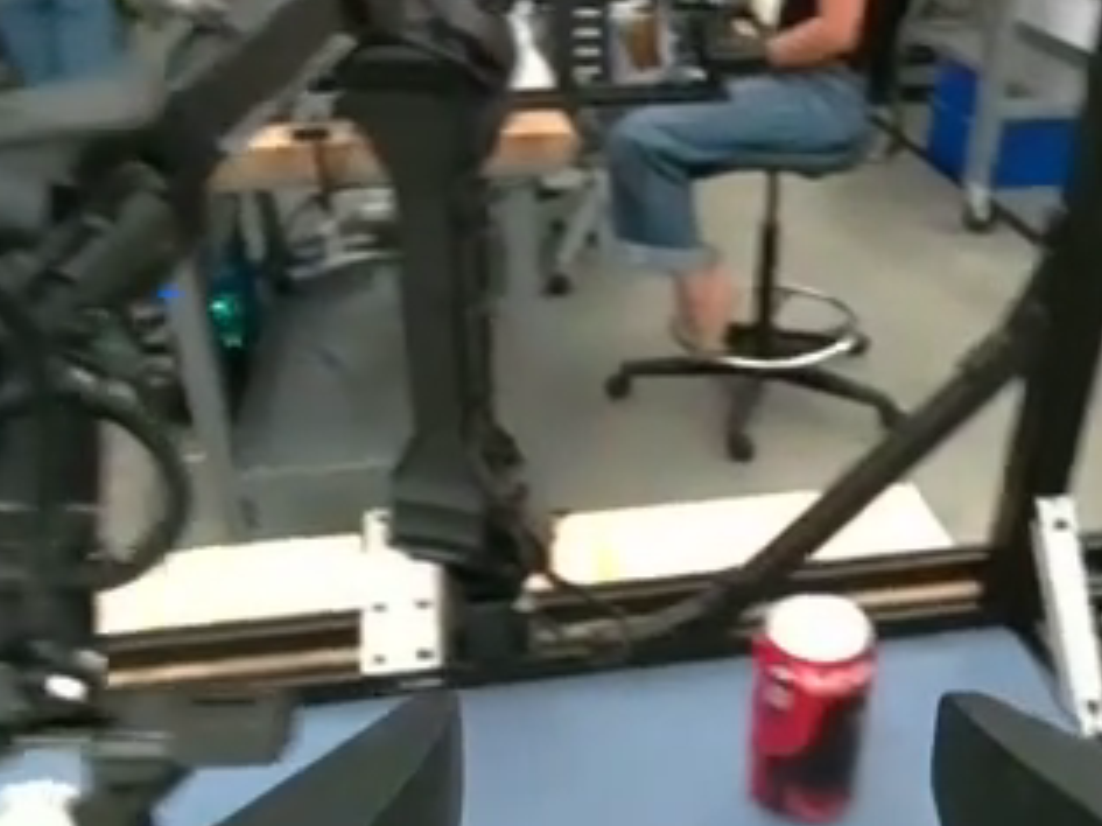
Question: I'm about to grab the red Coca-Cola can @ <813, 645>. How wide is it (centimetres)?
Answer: approximately 6.0 centimetres

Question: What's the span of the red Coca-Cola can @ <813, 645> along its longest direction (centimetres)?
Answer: approximately 13.2 centimetres

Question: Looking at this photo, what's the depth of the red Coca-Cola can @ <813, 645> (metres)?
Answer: approximately 0.604 metres

